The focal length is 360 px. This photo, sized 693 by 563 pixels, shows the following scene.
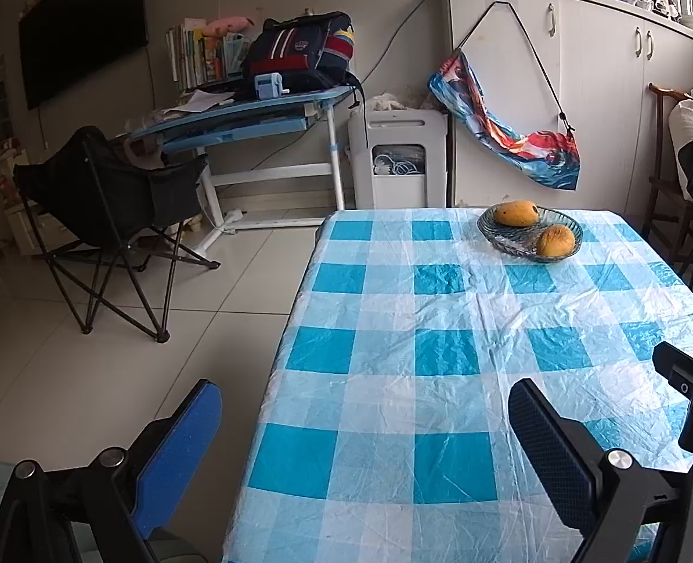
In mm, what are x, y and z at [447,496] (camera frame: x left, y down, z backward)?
(-62, 136, -191)

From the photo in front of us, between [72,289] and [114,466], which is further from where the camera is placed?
[72,289]

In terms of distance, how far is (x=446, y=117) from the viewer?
3.710 feet

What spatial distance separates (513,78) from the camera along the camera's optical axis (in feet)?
3.254

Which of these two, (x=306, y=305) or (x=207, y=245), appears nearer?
(x=306, y=305)

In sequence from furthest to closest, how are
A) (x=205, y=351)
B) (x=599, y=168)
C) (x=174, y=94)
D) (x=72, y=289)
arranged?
(x=174, y=94) → (x=72, y=289) → (x=599, y=168) → (x=205, y=351)

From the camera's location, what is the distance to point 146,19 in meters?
1.177

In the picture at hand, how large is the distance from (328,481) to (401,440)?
0.192ft

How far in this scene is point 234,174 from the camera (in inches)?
56.48

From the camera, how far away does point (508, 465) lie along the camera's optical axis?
201 mm

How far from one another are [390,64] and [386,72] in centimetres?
3.7

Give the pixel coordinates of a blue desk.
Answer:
(249, 111)

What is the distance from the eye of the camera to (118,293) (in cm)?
124.3

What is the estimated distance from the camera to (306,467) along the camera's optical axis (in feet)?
0.721

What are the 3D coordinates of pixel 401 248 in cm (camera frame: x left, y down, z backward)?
(-7.0, -4.1, -44.7)

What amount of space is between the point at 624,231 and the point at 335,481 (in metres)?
0.527

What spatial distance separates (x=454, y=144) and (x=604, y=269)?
95.7 centimetres

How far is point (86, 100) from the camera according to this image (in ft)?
4.781

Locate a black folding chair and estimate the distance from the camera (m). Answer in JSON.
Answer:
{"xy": [116, 196], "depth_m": 0.781}

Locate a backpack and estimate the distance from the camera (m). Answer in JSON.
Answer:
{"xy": [301, 47], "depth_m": 0.905}
